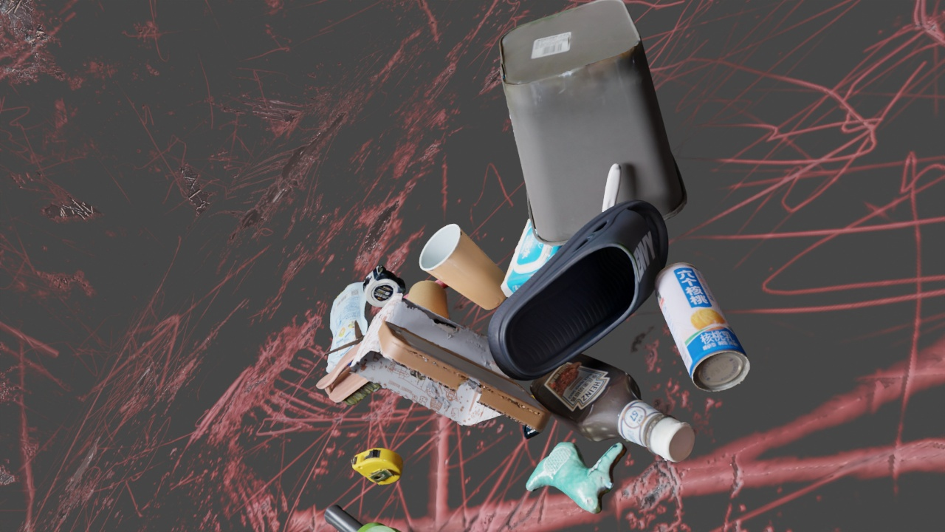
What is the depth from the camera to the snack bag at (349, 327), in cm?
125.0
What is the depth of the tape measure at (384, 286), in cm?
120.8
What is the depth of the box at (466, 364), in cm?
75.7
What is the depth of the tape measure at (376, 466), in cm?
89.6
